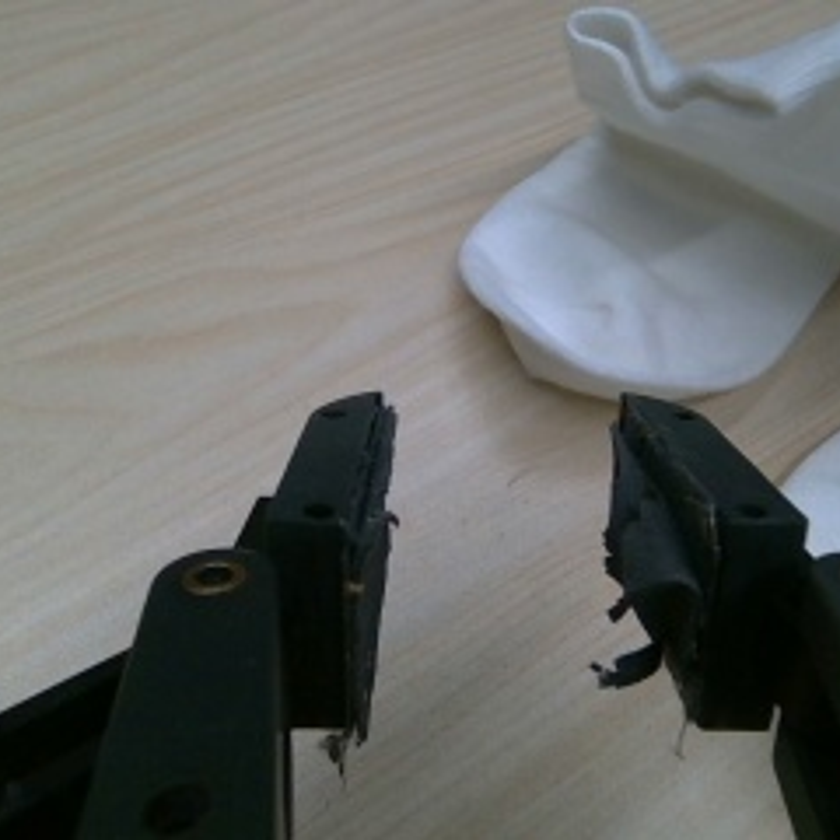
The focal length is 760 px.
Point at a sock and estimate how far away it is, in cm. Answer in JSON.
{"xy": [652, 264], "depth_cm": 18.2}
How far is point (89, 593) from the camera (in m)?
0.138
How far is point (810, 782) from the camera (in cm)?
6.7
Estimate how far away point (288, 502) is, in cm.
7.4
